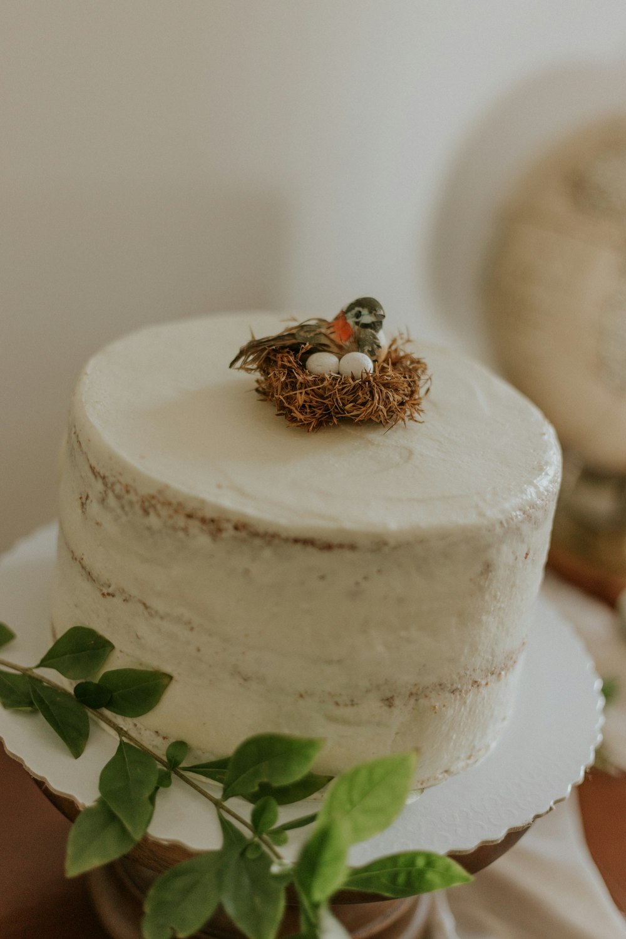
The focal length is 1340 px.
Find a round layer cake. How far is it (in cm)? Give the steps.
Position in the image: (304, 549)
Edge pixels: (64, 471), (526, 625)
Apparent span = sqrt((526 - 64)^2 + (625 - 471)^2) = 487 px
True span ≈ 17.1 cm
Distance from the camera = focal length * true span / apparent span = 1340 * 17.1 / 487 = 47.1 cm
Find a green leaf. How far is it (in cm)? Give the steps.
Position in the image: (407, 874)
Edge pixels: (346, 880), (466, 871)
Apparent span = sqrt((466 - 346)^2 + (880 - 871)^2) = 120 px
True span ≈ 3.8 cm
Distance from the camera = focal length * true span / apparent span = 1340 * 3.8 / 120 = 42.4 cm
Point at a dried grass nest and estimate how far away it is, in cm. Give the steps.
Position in the image: (344, 392)
Edge pixels: (256, 388), (427, 390)
Apparent span = sqrt((427 - 256)^2 + (390 - 388)^2) = 171 px
True span ≈ 6.3 cm
Distance from the camera = focal length * true span / apparent span = 1340 * 6.3 / 171 = 49.4 cm
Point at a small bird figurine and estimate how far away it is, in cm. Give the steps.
Position in the image: (325, 336)
Edge pixels: (232, 360), (382, 323)
Apparent span = sqrt((382 - 232)^2 + (360 - 323)^2) = 154 px
True span ≈ 5.9 cm
Distance from the camera = focal length * true span / apparent span = 1340 * 5.9 / 154 = 51.3 cm
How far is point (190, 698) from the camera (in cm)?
47.2
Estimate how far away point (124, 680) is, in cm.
47.1
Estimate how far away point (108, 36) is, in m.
0.609
